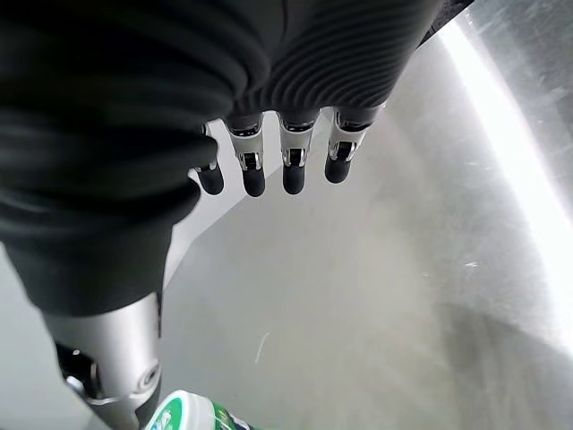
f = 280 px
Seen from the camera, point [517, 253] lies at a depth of 14.7 centimeters.
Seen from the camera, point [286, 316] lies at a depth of 27.3 centimeters.
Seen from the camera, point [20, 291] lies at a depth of 61.4 centimeters.
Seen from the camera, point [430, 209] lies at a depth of 20.7 centimeters.
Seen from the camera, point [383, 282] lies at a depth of 20.4 centimeters.
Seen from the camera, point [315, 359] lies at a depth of 21.4 centimeters.
